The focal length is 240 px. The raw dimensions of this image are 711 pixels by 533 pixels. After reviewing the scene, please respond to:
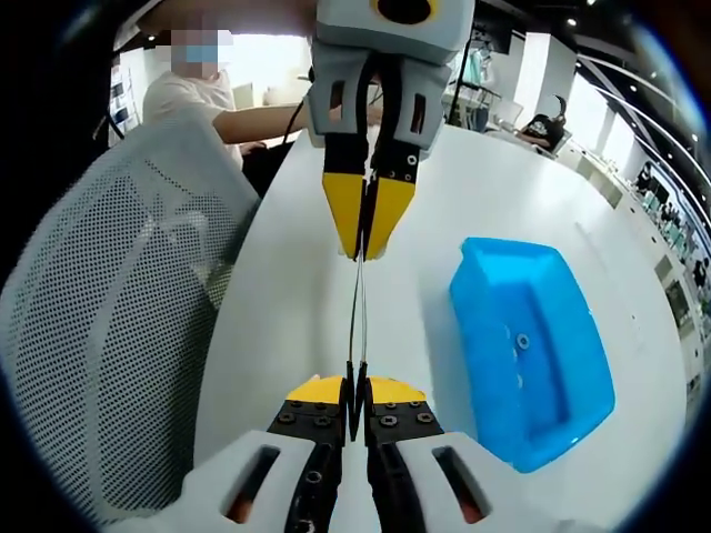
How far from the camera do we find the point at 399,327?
173 millimetres

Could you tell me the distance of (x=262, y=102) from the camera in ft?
10.48

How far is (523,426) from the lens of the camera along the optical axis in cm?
11.4

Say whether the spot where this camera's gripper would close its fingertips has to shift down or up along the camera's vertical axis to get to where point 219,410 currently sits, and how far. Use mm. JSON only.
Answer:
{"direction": "down", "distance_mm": 34}

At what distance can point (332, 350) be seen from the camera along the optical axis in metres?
0.16

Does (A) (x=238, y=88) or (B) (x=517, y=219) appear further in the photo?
(A) (x=238, y=88)

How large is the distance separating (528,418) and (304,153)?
1.508 feet

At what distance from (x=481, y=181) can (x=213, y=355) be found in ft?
1.45

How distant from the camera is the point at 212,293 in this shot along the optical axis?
0.661ft

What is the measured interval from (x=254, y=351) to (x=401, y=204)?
139mm

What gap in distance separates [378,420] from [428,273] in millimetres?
159

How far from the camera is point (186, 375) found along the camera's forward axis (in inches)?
5.78

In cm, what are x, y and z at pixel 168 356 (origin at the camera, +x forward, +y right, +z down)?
(13.7, -15.7, 7.0)

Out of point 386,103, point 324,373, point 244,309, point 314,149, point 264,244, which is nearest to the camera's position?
point 386,103

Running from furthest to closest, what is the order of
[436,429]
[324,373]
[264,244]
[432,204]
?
[432,204], [264,244], [324,373], [436,429]

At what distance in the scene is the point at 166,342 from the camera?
14.0 centimetres

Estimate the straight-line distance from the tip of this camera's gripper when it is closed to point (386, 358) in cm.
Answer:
3.5

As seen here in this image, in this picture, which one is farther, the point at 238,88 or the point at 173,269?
the point at 238,88

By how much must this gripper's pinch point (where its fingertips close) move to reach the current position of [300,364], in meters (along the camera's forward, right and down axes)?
(0.025, -0.044, 0.002)

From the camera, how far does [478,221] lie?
26.8cm

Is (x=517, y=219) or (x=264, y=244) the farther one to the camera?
(x=517, y=219)

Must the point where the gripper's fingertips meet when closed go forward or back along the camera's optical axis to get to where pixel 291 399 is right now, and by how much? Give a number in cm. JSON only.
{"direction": "back", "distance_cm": 4.6}

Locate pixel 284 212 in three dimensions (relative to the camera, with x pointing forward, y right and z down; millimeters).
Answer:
(254, -84, -68)

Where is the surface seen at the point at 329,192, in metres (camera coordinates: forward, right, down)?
(0.111, -0.014, -0.039)

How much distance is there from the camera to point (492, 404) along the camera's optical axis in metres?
0.11

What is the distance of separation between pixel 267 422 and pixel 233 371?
0.146 feet

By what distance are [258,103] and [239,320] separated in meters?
4.45
